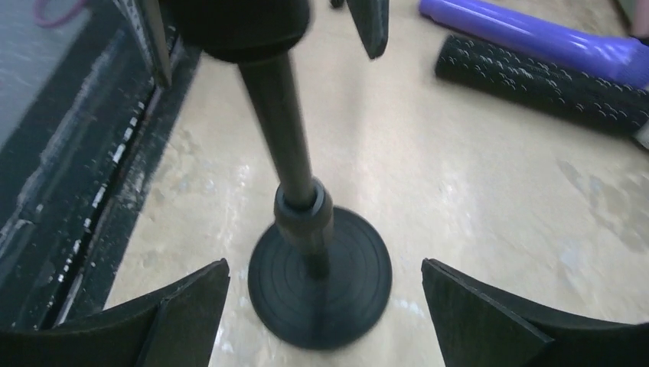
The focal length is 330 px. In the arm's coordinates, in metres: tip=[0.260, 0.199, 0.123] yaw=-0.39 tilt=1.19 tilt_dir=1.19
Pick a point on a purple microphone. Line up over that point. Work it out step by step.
Purple microphone: pixel (611, 57)
Where the gripper would land: (329, 301)
Offset right in the picture ~ 0.259 m
Offset up in the picture ~ 0.201 m
Picture right, in the arm's axes = (cos(yaw), sin(yaw)) = (cos(-0.39), sin(-0.39)) = (0.925, -0.380)
Picture up, in the arm's axes = (-sin(yaw), cos(yaw)) = (0.380, 0.925)
Move = offset right * picture right + offset up * picture up = 0.259 * (0.925, -0.380) + 0.201 * (0.380, 0.925) = (0.316, 0.088) m
Target = tip + move = (0.260, 0.199) + (0.316, 0.088) = (0.576, 0.287) m
Distance to move = sqrt(0.316**2 + 0.088**2) = 0.328 m
Lined up before the move (within 0.02 m)? 0.328 >= 0.02, so no
